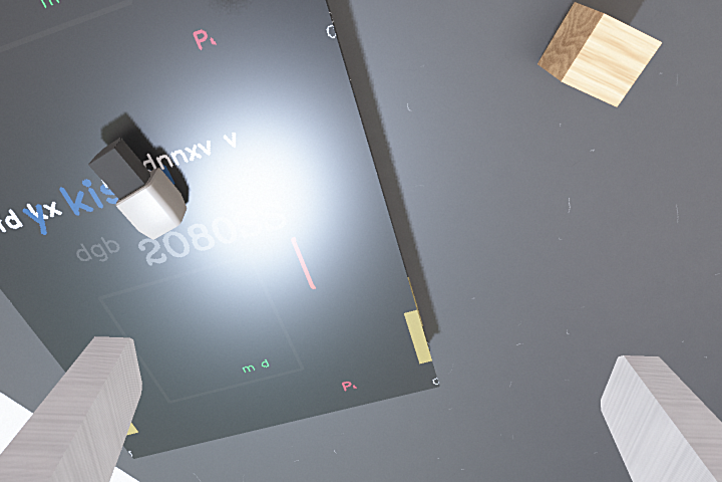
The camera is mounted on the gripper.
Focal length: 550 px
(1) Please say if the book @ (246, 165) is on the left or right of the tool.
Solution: left
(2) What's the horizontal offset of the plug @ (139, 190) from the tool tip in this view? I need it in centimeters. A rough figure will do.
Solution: left by 8 cm
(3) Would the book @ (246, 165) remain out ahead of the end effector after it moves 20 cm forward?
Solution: no
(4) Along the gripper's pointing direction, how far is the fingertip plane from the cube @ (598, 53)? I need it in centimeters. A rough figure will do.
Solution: about 12 cm
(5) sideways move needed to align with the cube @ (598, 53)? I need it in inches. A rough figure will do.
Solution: right by 3 in
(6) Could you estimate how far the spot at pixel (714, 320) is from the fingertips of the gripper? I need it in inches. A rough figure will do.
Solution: about 10 in
